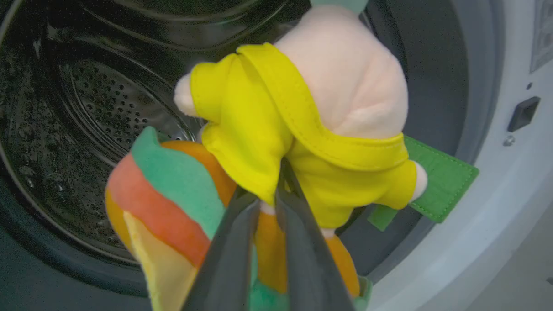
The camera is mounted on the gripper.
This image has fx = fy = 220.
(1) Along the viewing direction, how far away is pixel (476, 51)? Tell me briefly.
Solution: 10.7 cm from the camera.
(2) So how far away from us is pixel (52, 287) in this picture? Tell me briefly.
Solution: 14.7 cm or so.
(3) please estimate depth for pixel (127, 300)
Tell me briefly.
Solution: Its depth is about 19.0 cm.
